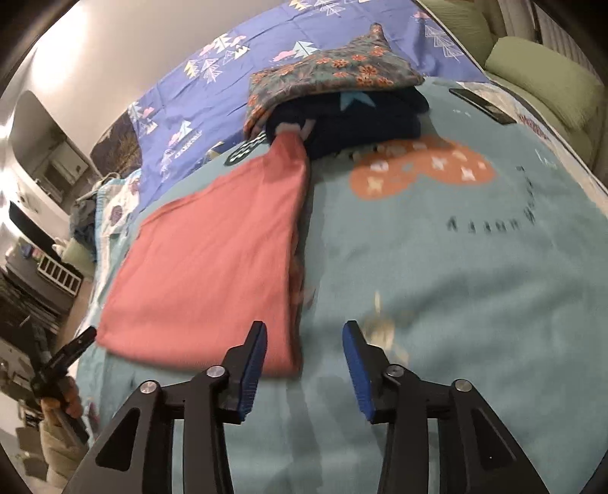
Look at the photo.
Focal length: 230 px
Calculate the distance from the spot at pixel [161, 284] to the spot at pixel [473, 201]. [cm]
It comes to 34.9 cm.
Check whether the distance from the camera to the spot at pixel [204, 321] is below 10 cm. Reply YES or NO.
NO
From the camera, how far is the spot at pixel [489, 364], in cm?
Around 9.4 cm.
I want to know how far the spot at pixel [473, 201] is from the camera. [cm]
Depth: 15.1 cm.
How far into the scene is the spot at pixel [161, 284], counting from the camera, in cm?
Estimated at 26.1 cm.
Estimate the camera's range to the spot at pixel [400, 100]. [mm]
Maybe 189 mm.
